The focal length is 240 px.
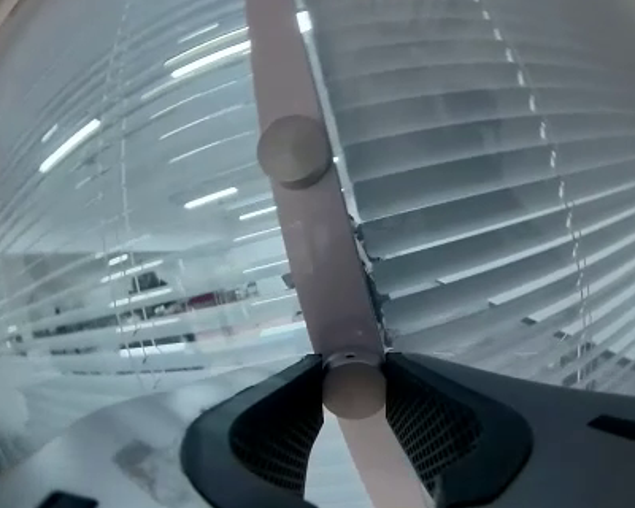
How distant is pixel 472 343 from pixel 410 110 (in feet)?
0.480

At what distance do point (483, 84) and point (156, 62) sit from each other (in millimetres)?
250

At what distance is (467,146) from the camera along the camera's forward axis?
118mm

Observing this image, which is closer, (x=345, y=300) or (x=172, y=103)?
(x=345, y=300)

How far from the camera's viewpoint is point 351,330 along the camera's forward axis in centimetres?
10.6

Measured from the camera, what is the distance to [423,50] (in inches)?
4.57

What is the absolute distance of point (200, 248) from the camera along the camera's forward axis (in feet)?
0.526

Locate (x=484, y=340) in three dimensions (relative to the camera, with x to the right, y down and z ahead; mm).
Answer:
(101, 55, 122)

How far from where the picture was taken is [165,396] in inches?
6.37

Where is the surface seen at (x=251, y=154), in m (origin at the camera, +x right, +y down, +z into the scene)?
(-0.045, -0.066, 0.152)

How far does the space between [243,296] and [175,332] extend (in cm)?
6.5

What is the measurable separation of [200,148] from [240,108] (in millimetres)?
40

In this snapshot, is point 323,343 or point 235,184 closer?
point 323,343

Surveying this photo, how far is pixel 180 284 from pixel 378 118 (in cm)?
17.2

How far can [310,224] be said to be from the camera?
4.17 inches

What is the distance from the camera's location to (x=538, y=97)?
0.108m

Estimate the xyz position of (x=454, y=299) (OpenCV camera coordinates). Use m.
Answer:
(0.078, 0.027, 0.123)

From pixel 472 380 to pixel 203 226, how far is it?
170 millimetres

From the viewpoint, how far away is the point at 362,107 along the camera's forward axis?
0.406ft

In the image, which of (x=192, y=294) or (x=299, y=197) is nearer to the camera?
(x=299, y=197)

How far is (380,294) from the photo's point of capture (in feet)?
0.426
